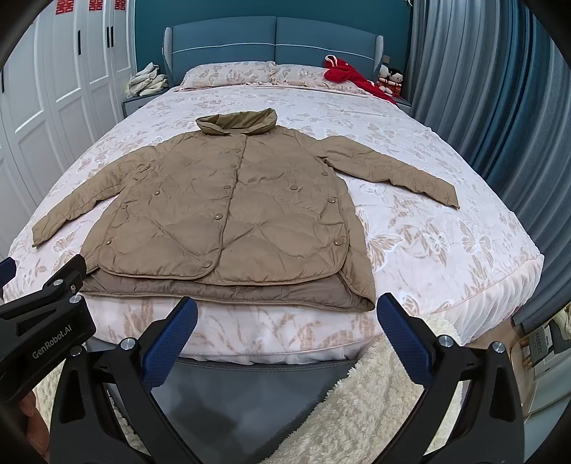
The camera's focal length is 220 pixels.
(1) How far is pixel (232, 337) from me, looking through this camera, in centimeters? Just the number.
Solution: 24.9
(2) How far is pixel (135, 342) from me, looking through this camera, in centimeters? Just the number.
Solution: 6.3
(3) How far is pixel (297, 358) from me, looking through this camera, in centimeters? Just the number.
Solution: 25.2
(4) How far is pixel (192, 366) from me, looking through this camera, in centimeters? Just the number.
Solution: 23.0
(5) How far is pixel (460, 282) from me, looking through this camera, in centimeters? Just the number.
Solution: 29.7
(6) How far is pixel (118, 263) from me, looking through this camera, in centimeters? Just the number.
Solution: 23.7
